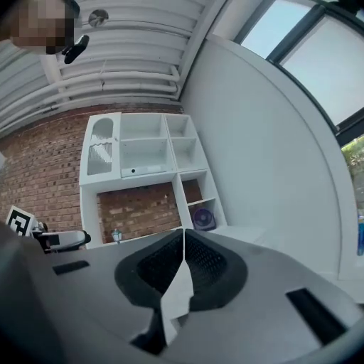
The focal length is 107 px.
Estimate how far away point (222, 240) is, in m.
0.078
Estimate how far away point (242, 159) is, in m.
0.755
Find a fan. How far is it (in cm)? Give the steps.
Position in the image: (203, 219)
Opposite edges: (192, 221), (214, 216)
Size in pixels = √((214 − 192)² + (221 − 216)²) = 23 px
True size ≈ 17.3 cm
Depth = focal length × true size / size in pixels = 107 × 17.3 / 23 = 80.5 cm
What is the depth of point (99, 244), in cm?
62.7
